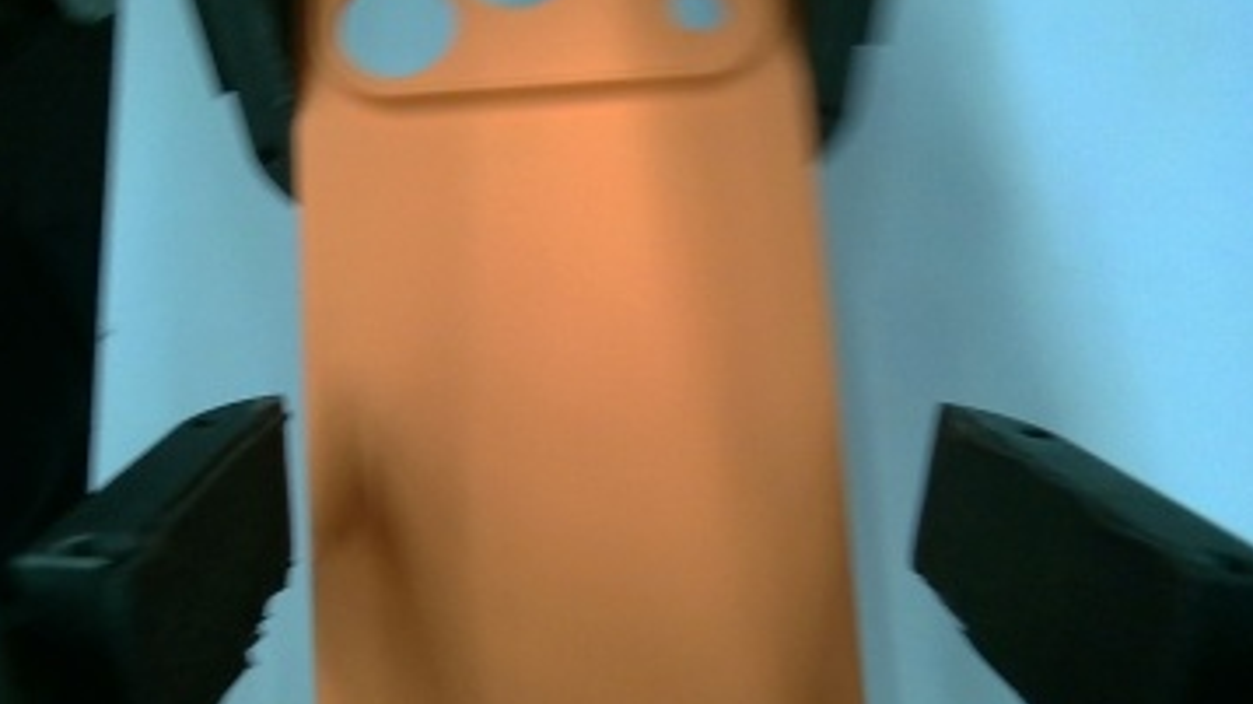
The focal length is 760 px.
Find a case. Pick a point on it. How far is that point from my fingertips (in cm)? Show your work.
Where the fingertips would meet: pixel (587, 422), depth ≈ 11.2 cm
Case: pixel (565, 394), depth ≈ 9.9 cm
Ahead = object depth - fingertip depth = 9.9 - 11.2 = -1.3 cm
Right of the fingertips ≈ -0.4 cm
Down from the fingertips ≈ -0.4 cm
Distance = √(ahead² + right² + down²) = √((-1.3)² + (-0.4)² + (-0.4)²) = 1.4 cm
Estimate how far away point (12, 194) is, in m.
0.27
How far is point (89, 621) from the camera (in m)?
0.06
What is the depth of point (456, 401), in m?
0.10
